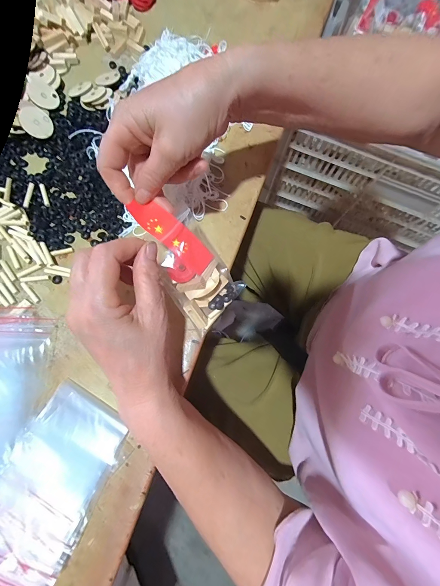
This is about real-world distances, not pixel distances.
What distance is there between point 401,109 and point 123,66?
1.176 ft

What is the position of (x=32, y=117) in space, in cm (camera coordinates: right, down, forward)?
(-22.3, -20.9, 32.3)

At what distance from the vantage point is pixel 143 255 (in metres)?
0.22

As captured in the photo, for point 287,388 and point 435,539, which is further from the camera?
point 287,388

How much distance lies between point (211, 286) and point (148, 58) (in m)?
0.30

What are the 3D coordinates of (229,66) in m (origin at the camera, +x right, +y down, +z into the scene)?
(0.007, -0.160, 0.192)

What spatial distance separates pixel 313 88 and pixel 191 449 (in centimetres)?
31.0

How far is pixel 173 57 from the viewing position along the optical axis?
31.8 centimetres

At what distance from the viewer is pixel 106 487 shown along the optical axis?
0.26 meters

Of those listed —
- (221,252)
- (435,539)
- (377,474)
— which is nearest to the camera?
(435,539)

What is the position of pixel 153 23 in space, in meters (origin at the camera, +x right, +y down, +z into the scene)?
(-0.098, -0.396, 0.399)

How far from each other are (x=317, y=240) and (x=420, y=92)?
232mm

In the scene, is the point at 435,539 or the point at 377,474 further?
the point at 377,474

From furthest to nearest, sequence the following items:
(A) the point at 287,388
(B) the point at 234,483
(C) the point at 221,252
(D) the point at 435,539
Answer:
(A) the point at 287,388 > (C) the point at 221,252 > (B) the point at 234,483 > (D) the point at 435,539

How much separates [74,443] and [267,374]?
274 millimetres

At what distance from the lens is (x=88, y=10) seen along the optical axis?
1.214 ft

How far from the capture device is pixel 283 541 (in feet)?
0.81

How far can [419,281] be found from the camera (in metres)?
0.24

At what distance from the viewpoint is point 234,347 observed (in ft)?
1.52

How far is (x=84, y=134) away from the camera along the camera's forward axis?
327mm

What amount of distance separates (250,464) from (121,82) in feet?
1.64

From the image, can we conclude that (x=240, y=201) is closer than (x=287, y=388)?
Yes

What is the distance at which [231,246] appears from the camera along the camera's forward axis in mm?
315
